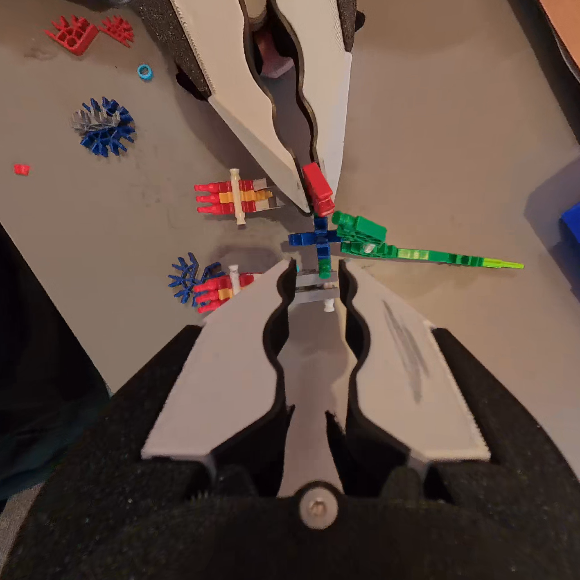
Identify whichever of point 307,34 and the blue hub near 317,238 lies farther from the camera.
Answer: the blue hub near 317,238
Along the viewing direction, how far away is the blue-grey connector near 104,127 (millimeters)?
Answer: roughly 238 millimeters
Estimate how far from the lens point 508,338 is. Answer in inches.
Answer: roughly 8.9 inches
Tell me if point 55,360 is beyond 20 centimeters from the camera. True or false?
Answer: true
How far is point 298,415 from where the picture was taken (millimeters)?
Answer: roughly 235 millimeters
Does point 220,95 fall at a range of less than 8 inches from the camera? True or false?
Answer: true
